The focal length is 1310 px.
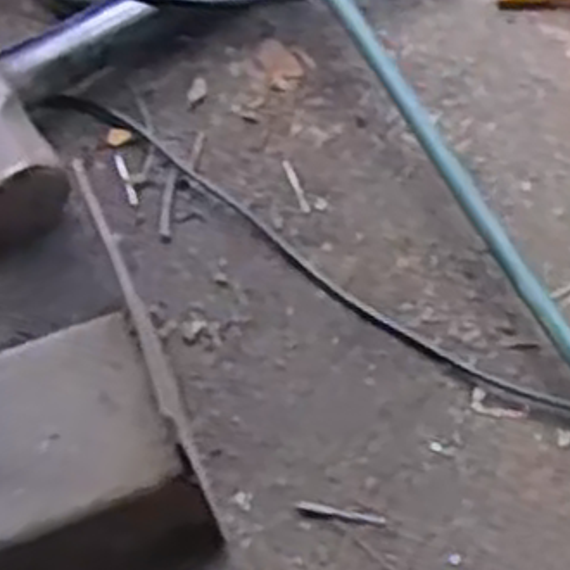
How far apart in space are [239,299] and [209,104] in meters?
0.136

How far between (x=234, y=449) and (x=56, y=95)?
241 millimetres

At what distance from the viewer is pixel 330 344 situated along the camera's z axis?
0.704 meters

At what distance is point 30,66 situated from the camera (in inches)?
29.63

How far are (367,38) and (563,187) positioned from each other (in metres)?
0.140

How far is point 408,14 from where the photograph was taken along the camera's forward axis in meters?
0.805

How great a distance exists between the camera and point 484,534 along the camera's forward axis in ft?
2.100

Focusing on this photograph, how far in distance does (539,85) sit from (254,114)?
17.1 centimetres

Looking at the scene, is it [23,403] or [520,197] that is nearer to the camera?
[23,403]

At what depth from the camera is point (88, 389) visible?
1.967 ft

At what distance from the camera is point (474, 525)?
643mm

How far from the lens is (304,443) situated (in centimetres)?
67.7

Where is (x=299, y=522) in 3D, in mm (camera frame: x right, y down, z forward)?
(8, 117, 654)

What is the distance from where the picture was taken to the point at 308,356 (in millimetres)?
703

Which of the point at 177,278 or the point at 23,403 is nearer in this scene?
the point at 23,403

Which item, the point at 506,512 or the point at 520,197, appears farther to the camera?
the point at 520,197

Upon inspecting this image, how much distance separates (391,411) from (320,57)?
23.6cm

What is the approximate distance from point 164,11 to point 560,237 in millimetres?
275

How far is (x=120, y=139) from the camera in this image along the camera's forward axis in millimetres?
786

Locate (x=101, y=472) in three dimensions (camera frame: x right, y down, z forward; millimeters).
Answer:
(-79, 81, 583)

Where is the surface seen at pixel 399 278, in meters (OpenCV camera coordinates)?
(0.063, -0.003, 0.717)
